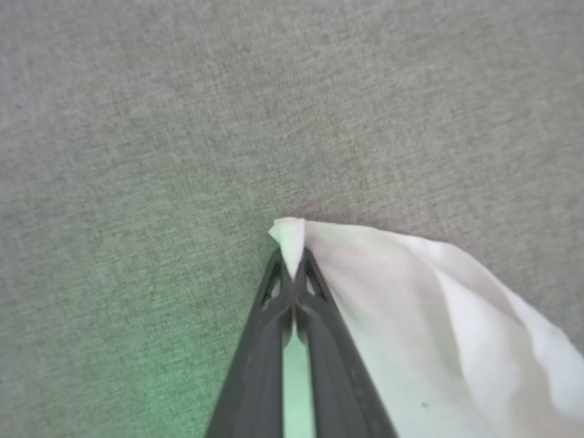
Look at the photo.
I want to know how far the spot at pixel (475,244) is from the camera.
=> 3.8 inches.
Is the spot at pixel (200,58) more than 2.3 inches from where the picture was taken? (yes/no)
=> Yes
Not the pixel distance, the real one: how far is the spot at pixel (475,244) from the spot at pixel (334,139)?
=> About 2.2 inches, straight-line.
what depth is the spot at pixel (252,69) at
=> Estimated at 3.6 inches.
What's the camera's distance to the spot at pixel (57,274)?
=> Looks like 3.8 inches.
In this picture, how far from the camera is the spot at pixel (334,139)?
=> I'd estimate 3.7 inches.
